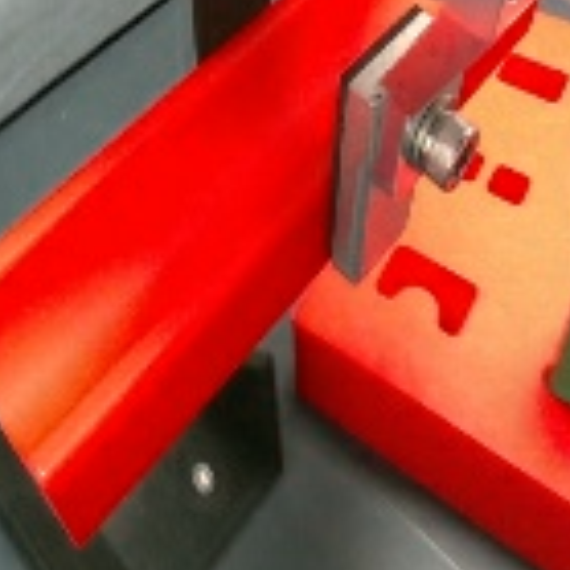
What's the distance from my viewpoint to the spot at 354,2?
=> 160 mm
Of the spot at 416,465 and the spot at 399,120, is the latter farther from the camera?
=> Nope
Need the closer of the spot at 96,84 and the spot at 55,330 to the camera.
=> The spot at 55,330
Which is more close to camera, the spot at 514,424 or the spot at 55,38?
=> The spot at 514,424
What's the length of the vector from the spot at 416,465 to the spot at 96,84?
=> 317 mm
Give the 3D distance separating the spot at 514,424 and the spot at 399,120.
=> 168 mm
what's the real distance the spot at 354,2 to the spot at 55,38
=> 368 mm
